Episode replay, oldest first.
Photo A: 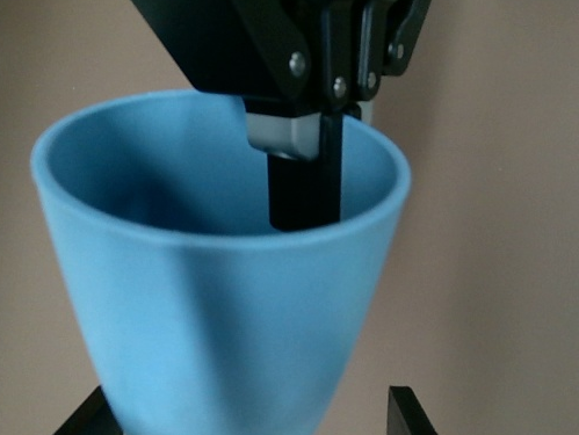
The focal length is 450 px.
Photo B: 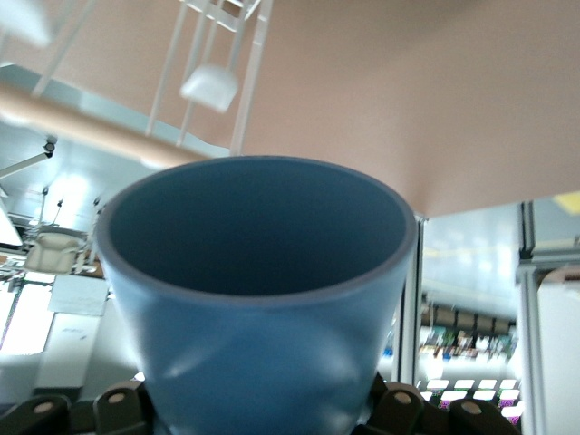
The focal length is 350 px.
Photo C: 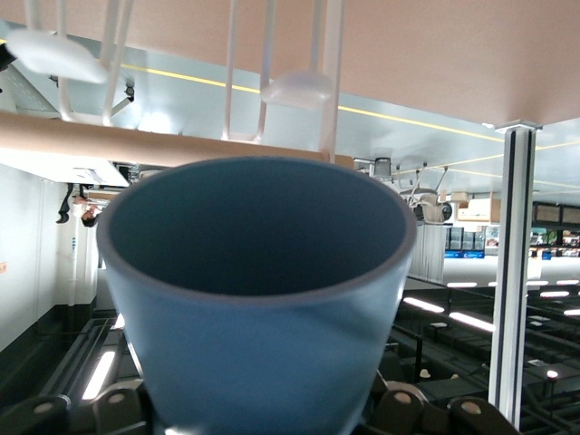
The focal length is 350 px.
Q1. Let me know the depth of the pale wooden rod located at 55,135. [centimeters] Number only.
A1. 12.4

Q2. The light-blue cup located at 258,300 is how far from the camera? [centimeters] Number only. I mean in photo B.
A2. 6.9

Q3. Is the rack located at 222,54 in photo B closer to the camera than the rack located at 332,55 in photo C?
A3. Nope.

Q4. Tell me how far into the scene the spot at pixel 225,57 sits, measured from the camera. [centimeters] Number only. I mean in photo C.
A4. 40.8

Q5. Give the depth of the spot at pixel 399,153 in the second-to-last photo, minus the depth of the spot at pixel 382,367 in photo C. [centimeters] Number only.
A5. 36.0

